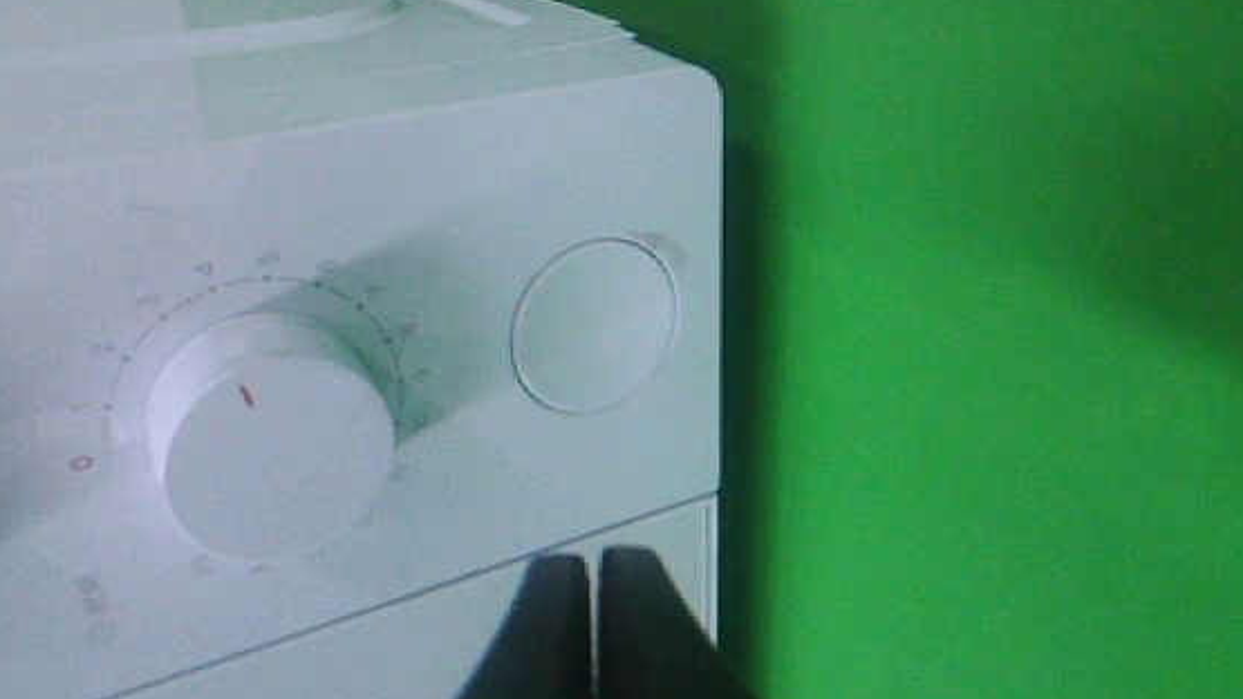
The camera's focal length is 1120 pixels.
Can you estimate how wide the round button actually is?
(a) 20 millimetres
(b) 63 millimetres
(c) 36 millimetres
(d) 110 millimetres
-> c
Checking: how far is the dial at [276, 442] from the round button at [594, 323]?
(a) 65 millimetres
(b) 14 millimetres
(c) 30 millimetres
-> a
